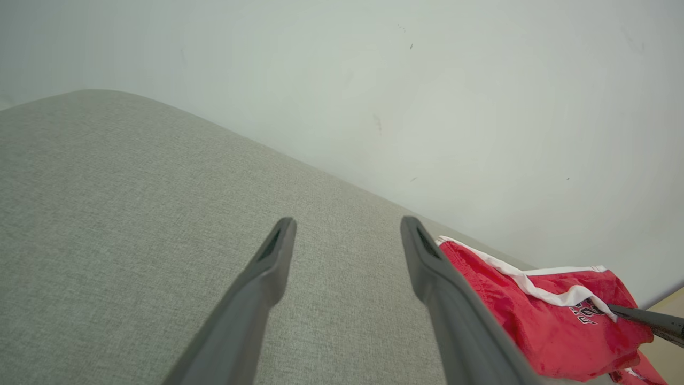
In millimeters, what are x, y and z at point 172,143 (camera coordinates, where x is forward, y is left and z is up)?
(299, 198, 47)

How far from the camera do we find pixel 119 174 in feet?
0.756

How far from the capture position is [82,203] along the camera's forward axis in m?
0.193

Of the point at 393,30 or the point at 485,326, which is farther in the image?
the point at 393,30

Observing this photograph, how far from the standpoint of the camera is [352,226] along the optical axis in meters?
0.309

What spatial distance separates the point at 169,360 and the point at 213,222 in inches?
4.28

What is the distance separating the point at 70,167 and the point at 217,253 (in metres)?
0.150

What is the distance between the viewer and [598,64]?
0.481m

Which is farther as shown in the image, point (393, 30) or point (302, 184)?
point (393, 30)

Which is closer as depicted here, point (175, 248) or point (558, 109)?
point (175, 248)

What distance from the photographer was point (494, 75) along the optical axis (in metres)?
0.502

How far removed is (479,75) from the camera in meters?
0.503

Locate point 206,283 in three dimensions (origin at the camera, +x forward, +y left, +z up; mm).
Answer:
(187, 99, -72)

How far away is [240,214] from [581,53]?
0.647 meters

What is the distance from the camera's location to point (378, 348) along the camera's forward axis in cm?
20.5

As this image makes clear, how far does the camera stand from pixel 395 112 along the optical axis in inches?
21.20

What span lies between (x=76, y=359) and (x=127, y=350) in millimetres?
23

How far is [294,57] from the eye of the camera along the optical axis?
19.82 inches

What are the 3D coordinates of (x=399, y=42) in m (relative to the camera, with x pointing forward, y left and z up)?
(0.483, -0.104, 0.261)

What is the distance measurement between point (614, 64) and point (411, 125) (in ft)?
1.293

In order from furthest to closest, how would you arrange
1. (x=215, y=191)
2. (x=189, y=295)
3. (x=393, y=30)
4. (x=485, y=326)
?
(x=393, y=30) → (x=215, y=191) → (x=189, y=295) → (x=485, y=326)

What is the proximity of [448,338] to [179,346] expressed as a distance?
164 mm

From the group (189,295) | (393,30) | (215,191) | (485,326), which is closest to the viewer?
(485,326)
